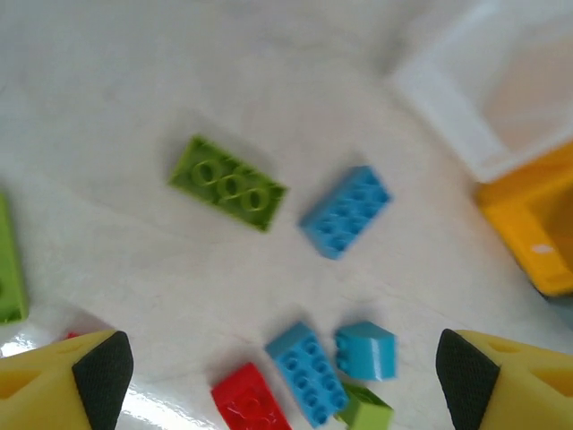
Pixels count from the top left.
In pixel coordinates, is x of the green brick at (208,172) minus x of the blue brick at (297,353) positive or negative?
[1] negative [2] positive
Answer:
1
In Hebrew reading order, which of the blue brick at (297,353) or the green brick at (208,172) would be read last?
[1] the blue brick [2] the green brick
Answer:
2
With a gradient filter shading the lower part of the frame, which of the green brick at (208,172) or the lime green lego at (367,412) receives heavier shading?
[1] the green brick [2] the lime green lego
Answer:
2
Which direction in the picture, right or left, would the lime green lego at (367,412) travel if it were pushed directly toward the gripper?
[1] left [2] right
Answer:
1
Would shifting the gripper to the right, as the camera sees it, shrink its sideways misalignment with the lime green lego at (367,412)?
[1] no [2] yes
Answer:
2
